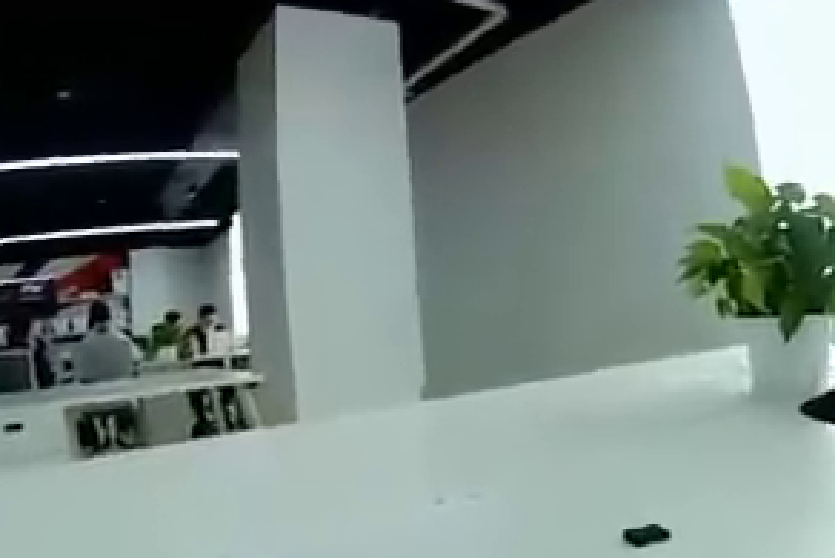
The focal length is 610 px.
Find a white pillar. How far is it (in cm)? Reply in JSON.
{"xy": [321, 110], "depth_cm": 282.1}
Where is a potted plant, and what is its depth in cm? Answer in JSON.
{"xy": [793, 261], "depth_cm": 76.9}
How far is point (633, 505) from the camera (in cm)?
46.5
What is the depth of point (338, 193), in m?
2.879
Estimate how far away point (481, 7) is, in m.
2.877
